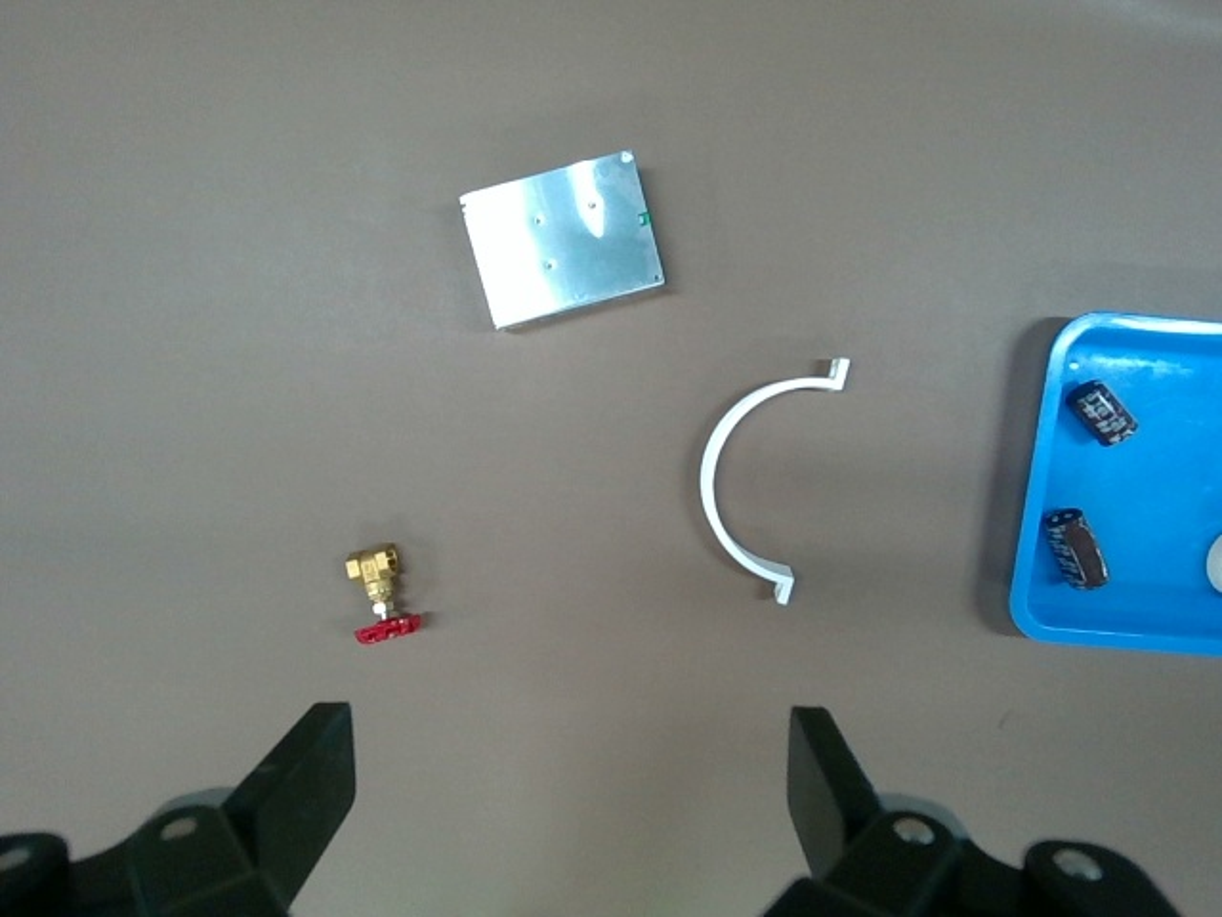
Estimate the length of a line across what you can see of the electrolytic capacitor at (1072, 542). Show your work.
Actual span: about 6.4 cm
Edge pixels: (1059, 510), (1091, 587)
Apparent span = sqrt((1091 - 1059)^2 + (587 - 510)^2) = 83 px
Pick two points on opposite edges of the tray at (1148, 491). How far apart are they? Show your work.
Actual span: about 26.4 cm
Edge pixels: (1114, 646), (1140, 315)
Apparent span = sqrt((1140 - 1114)^2 + (646 - 315)^2) = 332 px
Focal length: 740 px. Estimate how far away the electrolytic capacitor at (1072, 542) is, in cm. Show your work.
Depth = focal length * actual span / apparent span = 740 * 6.4 / 83 = 57.1 cm
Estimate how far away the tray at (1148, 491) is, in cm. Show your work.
Depth = focal length * actual span / apparent span = 740 * 26.4 / 332 = 58.8 cm
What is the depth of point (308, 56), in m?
0.557
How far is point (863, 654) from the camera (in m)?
0.624
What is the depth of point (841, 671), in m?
0.626
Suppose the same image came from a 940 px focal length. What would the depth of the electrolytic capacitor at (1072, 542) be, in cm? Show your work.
Depth = focal length * actual span / apparent span = 940 * 6.4 / 83 = 72.5 cm
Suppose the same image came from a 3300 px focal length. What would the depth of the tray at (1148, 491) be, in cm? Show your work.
Depth = focal length * actual span / apparent span = 3300 * 26.4 / 332 = 262.4 cm
